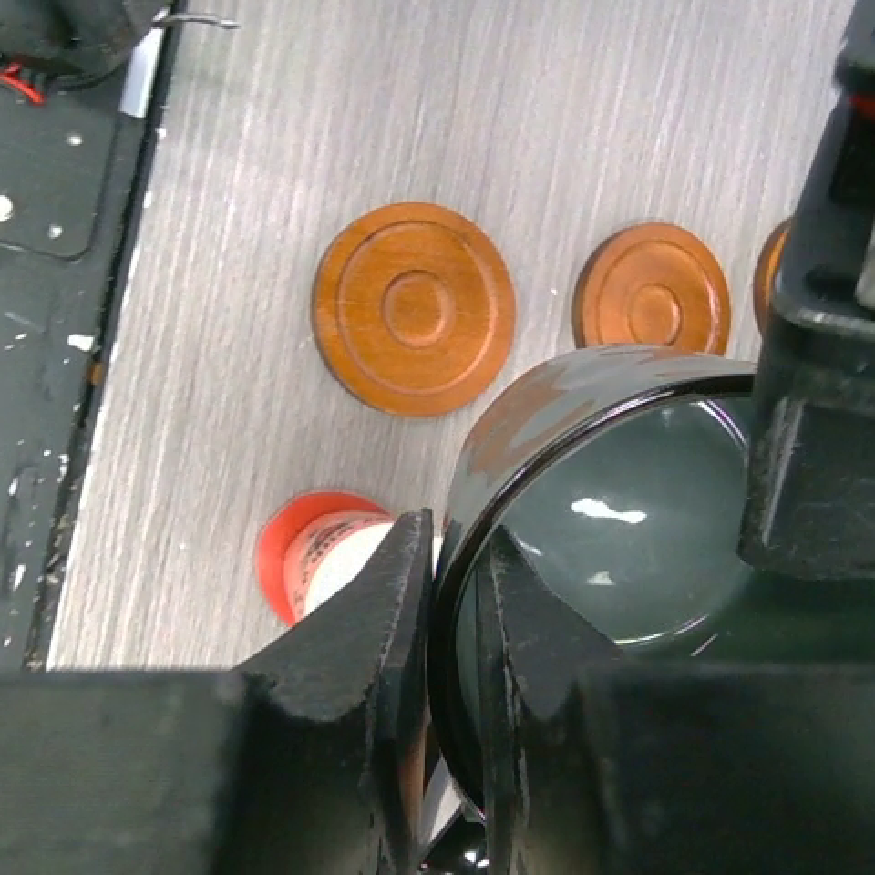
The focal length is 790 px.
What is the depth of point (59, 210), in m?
0.335
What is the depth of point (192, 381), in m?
0.370
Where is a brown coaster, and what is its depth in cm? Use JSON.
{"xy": [412, 290], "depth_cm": 40.5}
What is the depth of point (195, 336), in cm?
36.9
